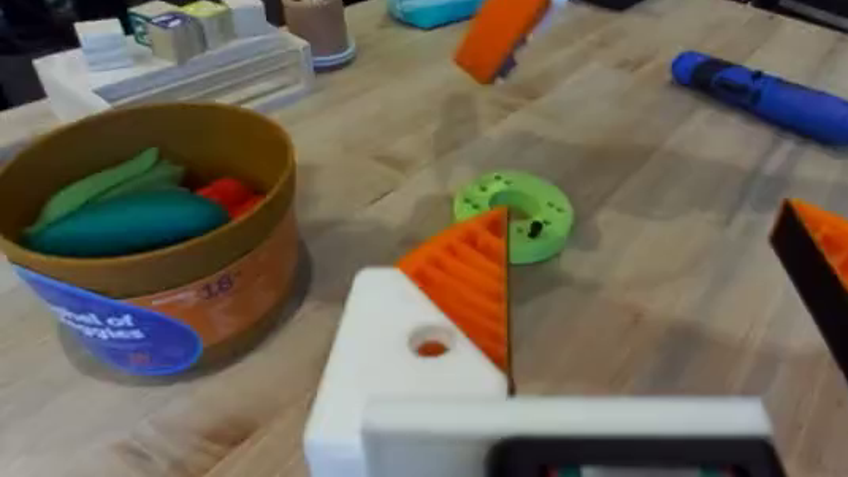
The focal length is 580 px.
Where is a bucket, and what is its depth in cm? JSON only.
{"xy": [170, 308], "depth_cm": 26.7}
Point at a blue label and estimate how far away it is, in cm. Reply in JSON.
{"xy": [143, 341], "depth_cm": 27.7}
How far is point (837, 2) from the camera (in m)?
1.581
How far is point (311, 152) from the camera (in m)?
0.484
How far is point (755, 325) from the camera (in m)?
0.379
